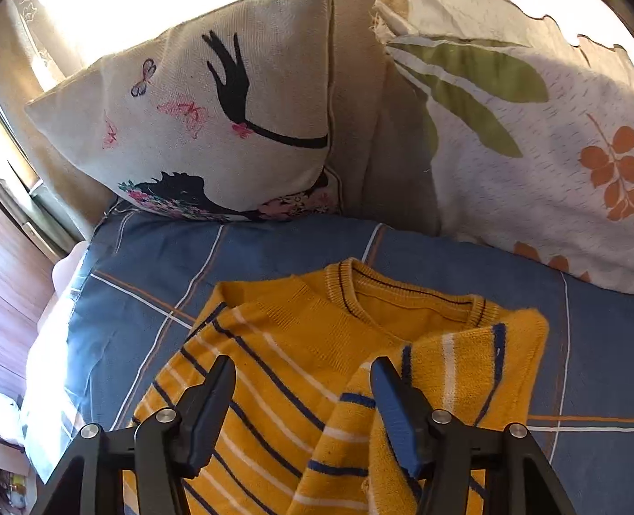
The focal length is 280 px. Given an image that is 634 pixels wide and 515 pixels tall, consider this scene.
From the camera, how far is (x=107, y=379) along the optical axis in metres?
0.24

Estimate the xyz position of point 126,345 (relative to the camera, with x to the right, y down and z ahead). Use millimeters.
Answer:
(-231, 102, 266)

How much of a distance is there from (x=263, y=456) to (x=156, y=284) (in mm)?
252

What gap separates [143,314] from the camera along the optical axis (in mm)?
286

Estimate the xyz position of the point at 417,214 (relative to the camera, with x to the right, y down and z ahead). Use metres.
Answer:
(0.119, -0.053, 0.311)

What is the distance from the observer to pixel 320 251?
282 millimetres

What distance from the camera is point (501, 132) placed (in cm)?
14.6

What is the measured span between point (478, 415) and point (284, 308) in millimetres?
171

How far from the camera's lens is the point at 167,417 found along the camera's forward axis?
0.06 meters

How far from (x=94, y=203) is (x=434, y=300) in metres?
0.60

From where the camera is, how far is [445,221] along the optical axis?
0.28m

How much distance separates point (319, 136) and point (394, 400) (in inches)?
7.40

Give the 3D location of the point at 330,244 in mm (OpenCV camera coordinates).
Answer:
(14, -13, 285)

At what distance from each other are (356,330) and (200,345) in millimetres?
134

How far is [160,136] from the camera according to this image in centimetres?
18.0

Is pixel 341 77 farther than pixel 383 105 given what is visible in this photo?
No

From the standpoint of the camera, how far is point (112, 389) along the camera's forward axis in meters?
0.23

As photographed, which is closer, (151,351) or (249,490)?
(249,490)

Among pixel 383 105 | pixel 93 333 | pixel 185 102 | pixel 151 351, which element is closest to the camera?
pixel 185 102

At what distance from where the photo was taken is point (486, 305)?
0.618ft

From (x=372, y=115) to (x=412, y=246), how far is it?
0.438ft

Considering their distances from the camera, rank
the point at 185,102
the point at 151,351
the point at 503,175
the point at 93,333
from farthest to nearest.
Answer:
the point at 93,333
the point at 151,351
the point at 503,175
the point at 185,102
